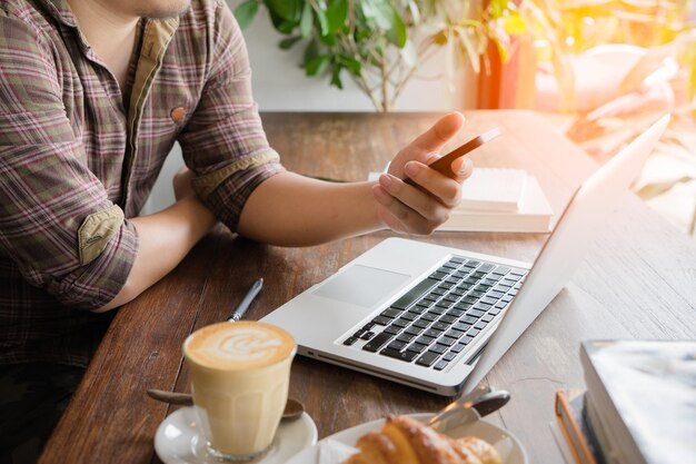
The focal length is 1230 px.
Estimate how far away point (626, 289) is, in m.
1.337
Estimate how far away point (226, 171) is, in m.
1.582
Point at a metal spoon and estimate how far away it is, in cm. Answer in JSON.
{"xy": [188, 401], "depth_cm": 109.2}
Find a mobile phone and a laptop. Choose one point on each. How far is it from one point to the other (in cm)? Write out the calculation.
Mobile phone: at (458, 152), depth: about 125.6 cm
Laptop: at (451, 293), depth: about 131.0 cm
Difference across the image: about 14.6 cm
Depth difference = 131.0 - 125.6 = 5.4 cm
Straight-line distance = sqrt(difference across the image^2 + depth difference^2) = sqrt(14.6^2 + 5.4^2) = 15.6 cm
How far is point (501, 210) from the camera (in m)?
1.558
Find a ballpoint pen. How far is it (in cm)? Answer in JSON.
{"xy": [246, 300], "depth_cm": 129.7}
